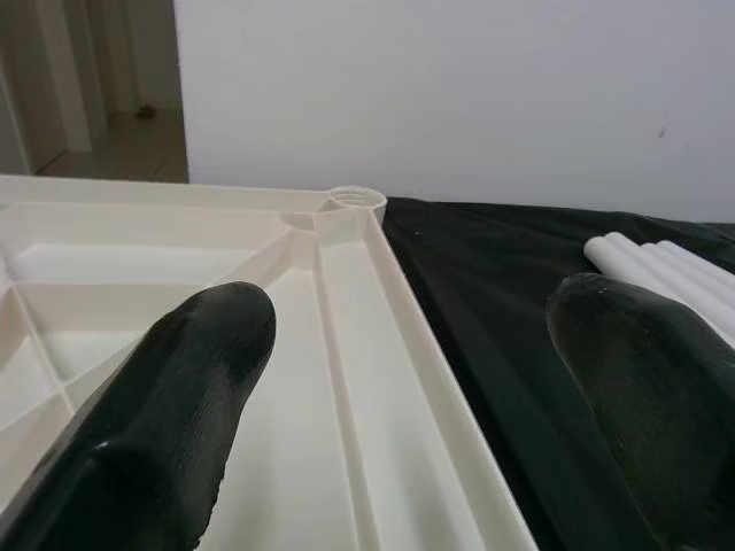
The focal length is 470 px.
Between the spot at pixel column 561, row 98 and the spot at pixel column 489, row 352, which is further from where the shot was taken? Format: JSON

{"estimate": "spot at pixel column 561, row 98"}

The spot at pixel column 372, row 268 is how far from the camera? [mm] Format: JSON

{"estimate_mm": 345}

Give the depth of the spot at pixel column 517, row 116 relative to the camera. [mm] Format: JSON

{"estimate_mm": 475}

Quick one: depth of the spot at pixel column 657, row 277? [mm] Format: JSON

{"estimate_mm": 425}

Which of the spot at pixel column 648, row 154 and the spot at pixel column 268, row 241 is the camera farther from? Format: JSON

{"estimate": "spot at pixel column 648, row 154"}

